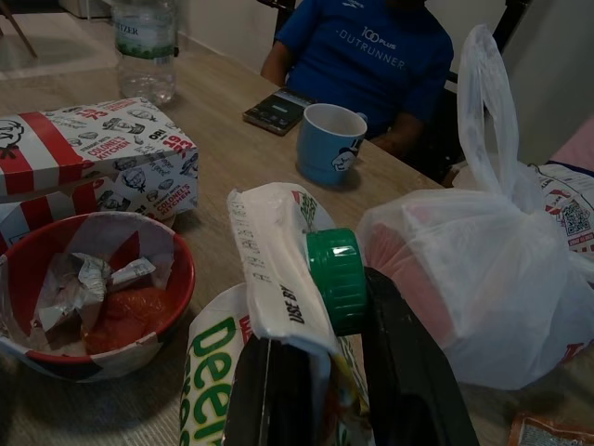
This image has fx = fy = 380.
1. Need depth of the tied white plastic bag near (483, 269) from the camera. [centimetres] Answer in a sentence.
Along the camera's viewing axis, the tied white plastic bag near (483, 269) is 28.4 centimetres out.
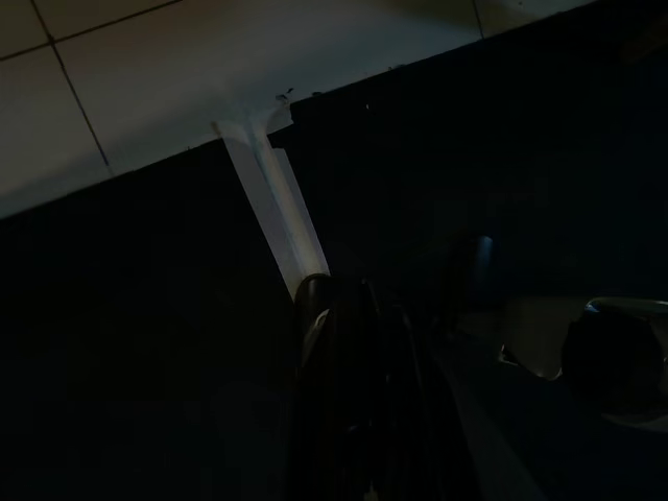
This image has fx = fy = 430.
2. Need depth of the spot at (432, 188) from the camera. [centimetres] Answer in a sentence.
Along the camera's viewing axis, the spot at (432, 188) is 68.7 centimetres out.
